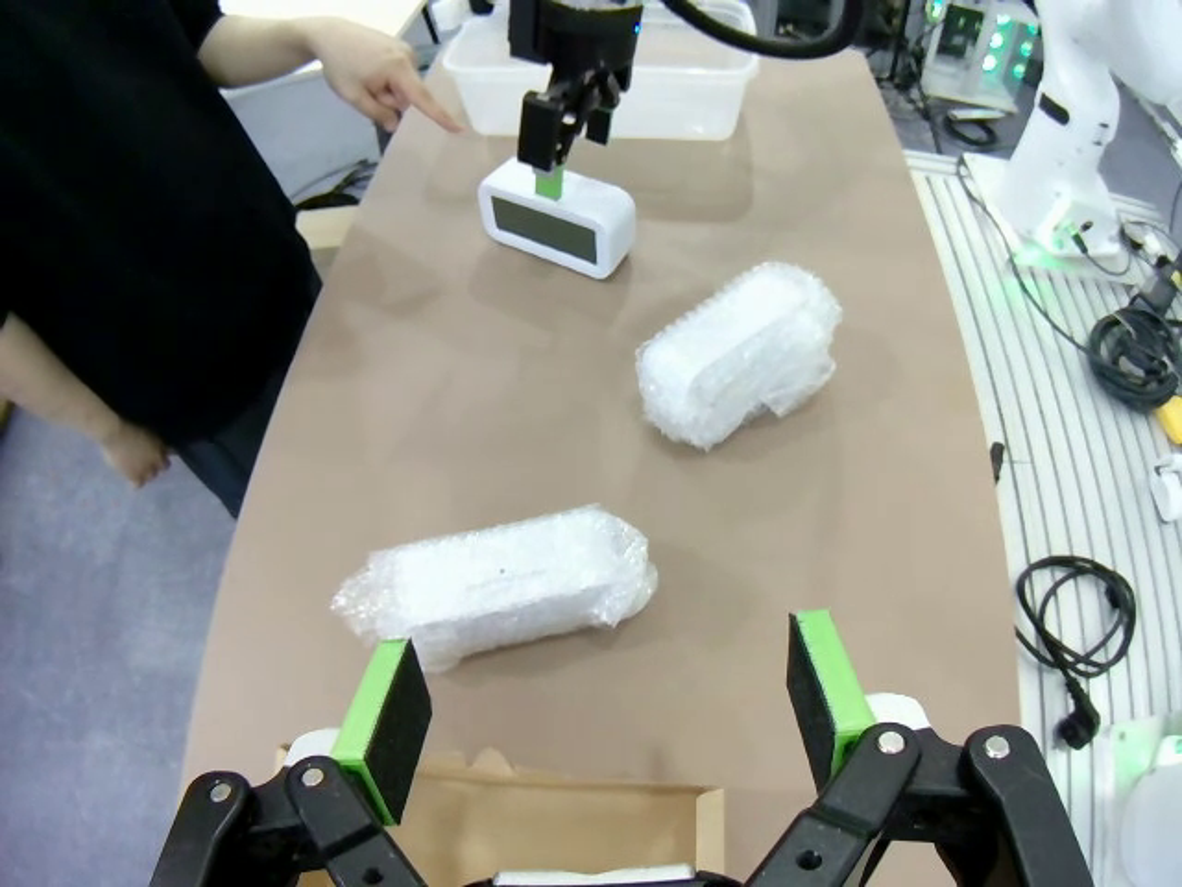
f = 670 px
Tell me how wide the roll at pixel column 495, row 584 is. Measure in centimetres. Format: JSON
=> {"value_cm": 7.2}
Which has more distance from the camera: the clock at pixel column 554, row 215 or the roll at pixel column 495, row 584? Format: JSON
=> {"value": "clock"}
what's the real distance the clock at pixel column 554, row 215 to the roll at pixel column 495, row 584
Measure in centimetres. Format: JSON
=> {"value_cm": 32.1}
